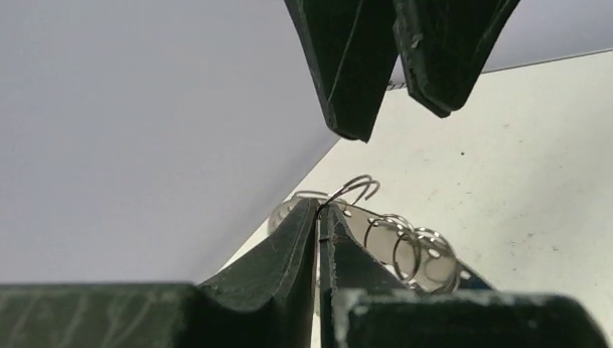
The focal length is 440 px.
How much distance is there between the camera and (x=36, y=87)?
63.8 centimetres

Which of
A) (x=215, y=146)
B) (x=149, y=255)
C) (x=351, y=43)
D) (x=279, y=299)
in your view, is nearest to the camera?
(x=279, y=299)

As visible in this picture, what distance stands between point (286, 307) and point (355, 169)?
732mm

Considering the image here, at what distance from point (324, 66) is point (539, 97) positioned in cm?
61.9

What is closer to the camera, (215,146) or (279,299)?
(279,299)

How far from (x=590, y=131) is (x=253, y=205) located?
591 millimetres

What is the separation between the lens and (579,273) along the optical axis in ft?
1.287

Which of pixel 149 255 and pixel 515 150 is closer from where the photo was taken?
pixel 515 150

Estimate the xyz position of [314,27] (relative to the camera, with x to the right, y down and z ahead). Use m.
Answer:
(0.003, -0.052, 0.153)

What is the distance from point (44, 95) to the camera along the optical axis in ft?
2.119

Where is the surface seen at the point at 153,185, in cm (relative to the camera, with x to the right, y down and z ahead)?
(-25.5, 1.8, 75.0)

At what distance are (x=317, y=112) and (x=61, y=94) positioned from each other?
493 mm

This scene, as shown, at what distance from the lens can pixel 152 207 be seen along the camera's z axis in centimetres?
75.2

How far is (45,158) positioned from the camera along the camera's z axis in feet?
2.136

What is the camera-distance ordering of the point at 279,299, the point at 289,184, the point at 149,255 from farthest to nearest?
1. the point at 289,184
2. the point at 149,255
3. the point at 279,299

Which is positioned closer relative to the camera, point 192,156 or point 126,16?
point 126,16

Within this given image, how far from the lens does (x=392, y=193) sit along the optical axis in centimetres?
67.0

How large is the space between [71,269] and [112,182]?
142 mm

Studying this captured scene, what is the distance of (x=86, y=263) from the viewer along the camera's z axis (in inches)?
27.30

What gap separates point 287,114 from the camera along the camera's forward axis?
0.913 m

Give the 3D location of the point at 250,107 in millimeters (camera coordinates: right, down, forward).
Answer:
(-109, -130, 858)

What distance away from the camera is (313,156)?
0.963 m

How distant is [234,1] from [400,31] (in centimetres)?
78.7
